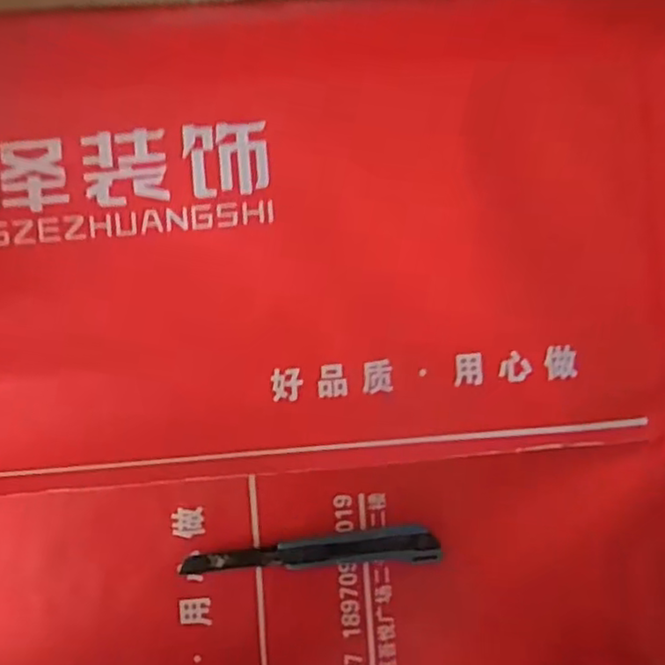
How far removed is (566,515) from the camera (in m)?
0.601

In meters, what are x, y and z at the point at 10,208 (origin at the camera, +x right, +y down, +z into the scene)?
(-0.290, -0.112, 0.590)

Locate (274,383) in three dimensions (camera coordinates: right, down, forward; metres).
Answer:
(-0.053, 0.046, 0.596)

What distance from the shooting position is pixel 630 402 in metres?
0.606

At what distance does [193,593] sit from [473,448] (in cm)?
29.0

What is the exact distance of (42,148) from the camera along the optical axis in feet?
1.933

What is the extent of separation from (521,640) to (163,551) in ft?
1.130

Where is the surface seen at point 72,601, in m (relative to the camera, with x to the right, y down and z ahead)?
(-0.242, 0.250, 0.608)

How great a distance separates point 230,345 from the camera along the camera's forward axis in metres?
0.593

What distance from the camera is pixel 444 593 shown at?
1.988 ft

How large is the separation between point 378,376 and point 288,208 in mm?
173

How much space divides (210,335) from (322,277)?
114 mm

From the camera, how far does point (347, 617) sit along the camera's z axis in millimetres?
599

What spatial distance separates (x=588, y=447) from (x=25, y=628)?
0.552 meters

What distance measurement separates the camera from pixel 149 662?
1.999 ft

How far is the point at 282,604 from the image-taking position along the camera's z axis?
0.602 meters

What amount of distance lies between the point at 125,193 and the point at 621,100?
455mm

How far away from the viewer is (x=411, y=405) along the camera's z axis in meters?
0.599
